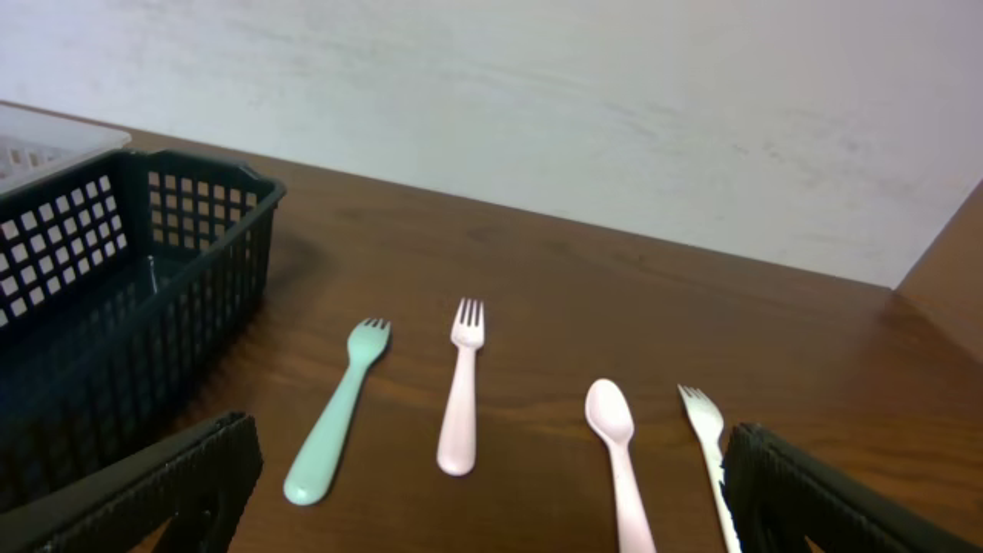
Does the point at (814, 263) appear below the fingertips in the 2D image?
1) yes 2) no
2)
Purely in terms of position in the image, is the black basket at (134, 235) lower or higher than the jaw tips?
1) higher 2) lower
1)
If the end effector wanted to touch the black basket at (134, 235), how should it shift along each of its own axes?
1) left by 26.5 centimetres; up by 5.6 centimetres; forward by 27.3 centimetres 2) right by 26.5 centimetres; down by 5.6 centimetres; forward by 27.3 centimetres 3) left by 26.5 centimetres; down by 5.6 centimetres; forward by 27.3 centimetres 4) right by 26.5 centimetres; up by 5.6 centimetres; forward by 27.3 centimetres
3)
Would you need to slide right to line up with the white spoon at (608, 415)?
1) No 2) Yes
2)
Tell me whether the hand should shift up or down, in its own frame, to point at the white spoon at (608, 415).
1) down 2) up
1)
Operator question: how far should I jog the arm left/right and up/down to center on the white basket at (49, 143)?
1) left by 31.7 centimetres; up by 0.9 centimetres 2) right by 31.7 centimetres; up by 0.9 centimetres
1)
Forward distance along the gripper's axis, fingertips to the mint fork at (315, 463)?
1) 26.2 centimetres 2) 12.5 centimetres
2)
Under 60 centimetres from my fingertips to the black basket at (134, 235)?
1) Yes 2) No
1)
